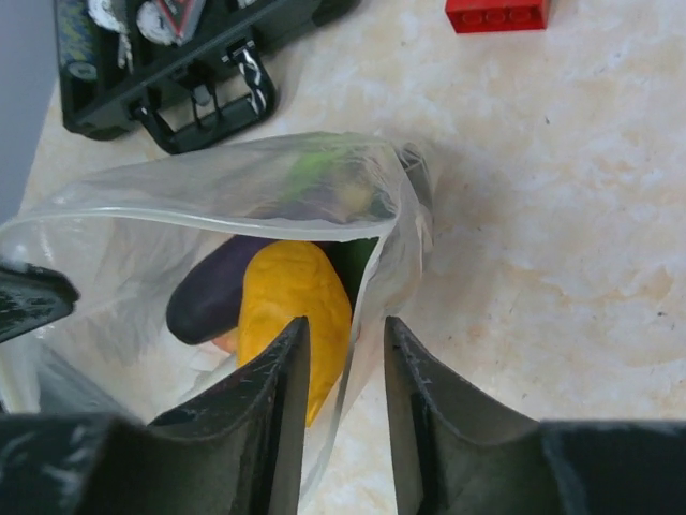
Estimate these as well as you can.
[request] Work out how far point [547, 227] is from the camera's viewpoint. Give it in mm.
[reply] 299 millimeters
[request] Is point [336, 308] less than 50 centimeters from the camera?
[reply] yes
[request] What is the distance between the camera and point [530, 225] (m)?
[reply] 0.304 meters
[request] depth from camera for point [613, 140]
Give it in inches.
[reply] 11.2 inches
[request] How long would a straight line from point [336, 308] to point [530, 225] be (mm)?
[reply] 159 millimeters
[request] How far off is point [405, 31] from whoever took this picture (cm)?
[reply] 36.2 centimeters
